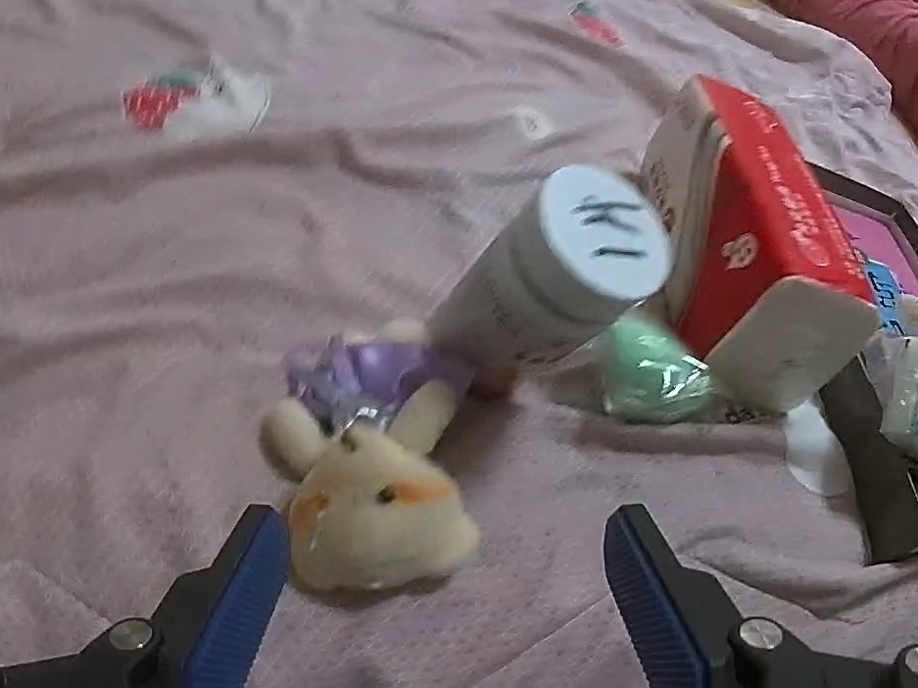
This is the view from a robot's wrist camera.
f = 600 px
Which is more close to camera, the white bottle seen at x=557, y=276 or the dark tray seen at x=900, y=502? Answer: The white bottle.
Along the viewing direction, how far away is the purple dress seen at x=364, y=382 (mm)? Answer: Approx. 204 mm.
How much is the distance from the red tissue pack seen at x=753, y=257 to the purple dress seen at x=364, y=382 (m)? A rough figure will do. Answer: Approx. 0.17 m.
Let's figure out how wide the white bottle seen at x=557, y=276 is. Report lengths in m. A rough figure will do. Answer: Approx. 0.05 m.
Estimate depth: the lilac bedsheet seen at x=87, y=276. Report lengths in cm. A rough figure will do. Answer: Approx. 22 cm.
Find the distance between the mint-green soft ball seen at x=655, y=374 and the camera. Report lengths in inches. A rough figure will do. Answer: Approx. 9 in.
